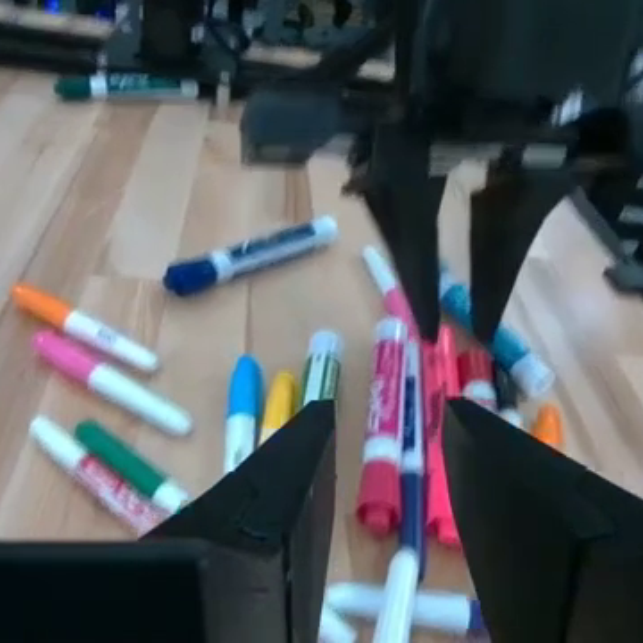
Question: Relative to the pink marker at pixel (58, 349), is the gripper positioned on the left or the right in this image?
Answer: Right

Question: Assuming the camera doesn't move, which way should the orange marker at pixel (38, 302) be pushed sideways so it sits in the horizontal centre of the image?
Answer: Right

